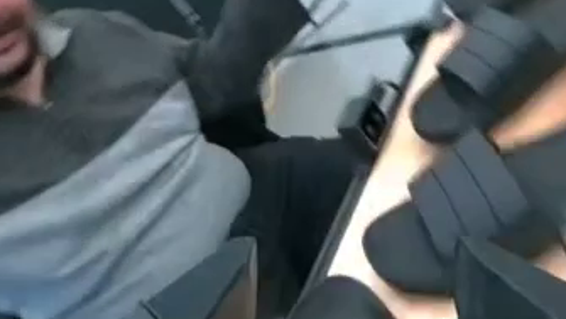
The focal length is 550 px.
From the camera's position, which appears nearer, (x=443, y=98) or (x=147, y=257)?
(x=443, y=98)

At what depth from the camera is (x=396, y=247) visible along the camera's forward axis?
43.5 centimetres

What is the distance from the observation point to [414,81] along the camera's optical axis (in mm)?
607

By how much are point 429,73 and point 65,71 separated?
49.3cm

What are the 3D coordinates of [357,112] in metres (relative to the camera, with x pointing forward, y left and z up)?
(0.538, -0.074, 0.047)

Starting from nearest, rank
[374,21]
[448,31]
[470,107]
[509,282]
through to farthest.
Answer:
[509,282] → [470,107] → [448,31] → [374,21]

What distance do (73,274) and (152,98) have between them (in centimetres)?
28.1

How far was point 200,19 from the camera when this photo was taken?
7.669 ft

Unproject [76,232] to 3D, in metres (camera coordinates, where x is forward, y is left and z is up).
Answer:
(0.743, 0.277, -0.098)

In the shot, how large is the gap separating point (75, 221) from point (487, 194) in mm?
556

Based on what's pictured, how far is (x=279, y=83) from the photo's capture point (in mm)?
2498

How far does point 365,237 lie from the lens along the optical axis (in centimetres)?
46.2

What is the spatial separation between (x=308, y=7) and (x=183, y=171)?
2.220 metres

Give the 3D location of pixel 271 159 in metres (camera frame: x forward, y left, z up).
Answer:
(0.963, 0.020, 0.000)

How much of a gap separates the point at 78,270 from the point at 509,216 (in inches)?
23.11

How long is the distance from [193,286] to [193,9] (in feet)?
7.740

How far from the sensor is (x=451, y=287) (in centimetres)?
39.1

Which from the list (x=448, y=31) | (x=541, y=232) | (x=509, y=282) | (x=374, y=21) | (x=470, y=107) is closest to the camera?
(x=509, y=282)

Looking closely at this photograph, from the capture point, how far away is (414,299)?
0.418 metres

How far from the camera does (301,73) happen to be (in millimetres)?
2429

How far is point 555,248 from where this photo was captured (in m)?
0.377

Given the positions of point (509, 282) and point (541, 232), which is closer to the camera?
point (509, 282)

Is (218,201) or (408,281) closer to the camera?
(408,281)
